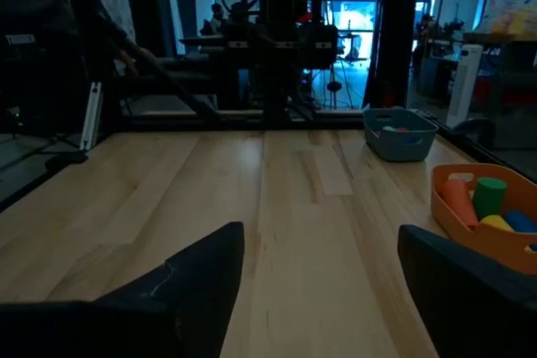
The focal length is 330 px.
Prompt: Would you need to slide right to line up with the orange bin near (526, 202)?
(A) No
(B) Yes
Response: B

Prompt: Compute the depth of the orange bin in camera coordinates.
(A) 10.3 inches
(B) 14.6 inches
(C) 20.7 inches
Response: B

